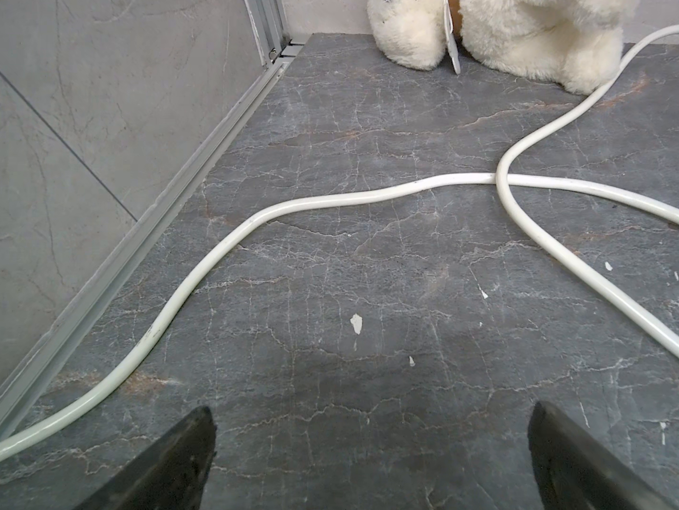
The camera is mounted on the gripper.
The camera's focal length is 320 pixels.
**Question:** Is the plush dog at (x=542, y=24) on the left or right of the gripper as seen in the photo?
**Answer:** right

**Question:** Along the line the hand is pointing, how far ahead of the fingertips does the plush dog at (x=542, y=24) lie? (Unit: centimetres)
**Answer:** 23.9 centimetres

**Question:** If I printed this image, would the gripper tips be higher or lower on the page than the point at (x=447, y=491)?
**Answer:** higher

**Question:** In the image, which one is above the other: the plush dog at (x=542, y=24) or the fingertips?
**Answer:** the plush dog at (x=542, y=24)

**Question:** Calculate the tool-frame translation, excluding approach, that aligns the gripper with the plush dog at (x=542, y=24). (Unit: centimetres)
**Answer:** 13.6 centimetres to the right, 12.1 centimetres up

